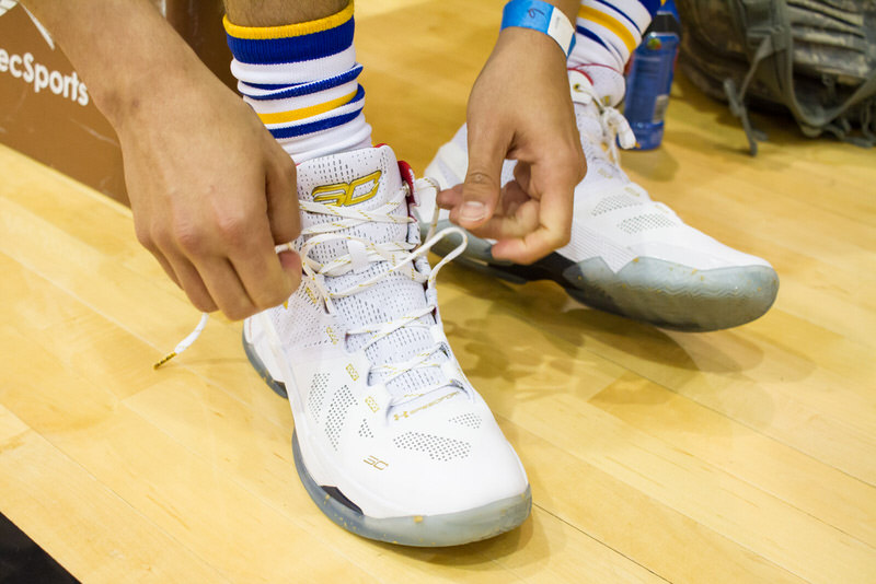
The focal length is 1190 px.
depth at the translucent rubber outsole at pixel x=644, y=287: 70.3 centimeters
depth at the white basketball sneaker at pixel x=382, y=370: 61.1 centimeters
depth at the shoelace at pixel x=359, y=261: 62.4 centimeters
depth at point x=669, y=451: 65.3 centimeters
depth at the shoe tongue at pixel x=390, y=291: 63.1 centimeters
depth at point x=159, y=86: 50.8 centimeters
